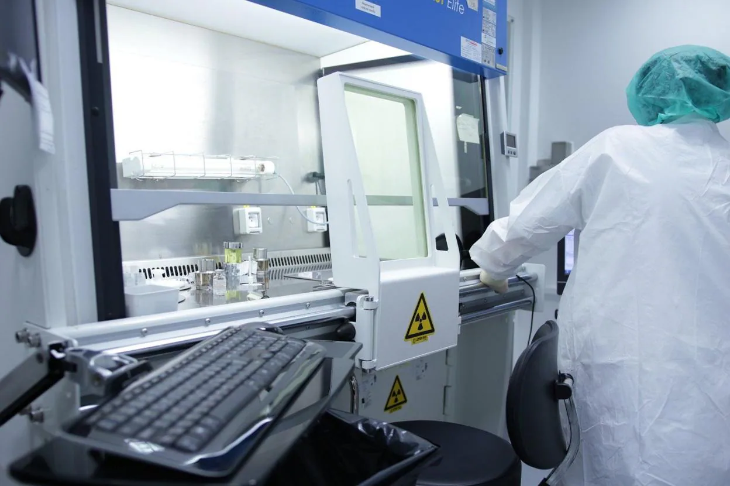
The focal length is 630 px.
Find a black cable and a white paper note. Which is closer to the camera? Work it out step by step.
Black cable: pixel (533, 310), depth ≈ 182.2 cm
White paper note: pixel (38, 105), depth ≈ 92.1 cm
Depths: 92.1 < 182.2
Closer: white paper note
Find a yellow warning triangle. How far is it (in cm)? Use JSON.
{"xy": [420, 321], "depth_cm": 130.3}
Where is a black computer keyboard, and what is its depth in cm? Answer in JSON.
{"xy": [205, 403], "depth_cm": 77.8}
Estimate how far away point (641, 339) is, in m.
1.294
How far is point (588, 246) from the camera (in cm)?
139.1
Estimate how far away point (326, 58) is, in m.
1.985
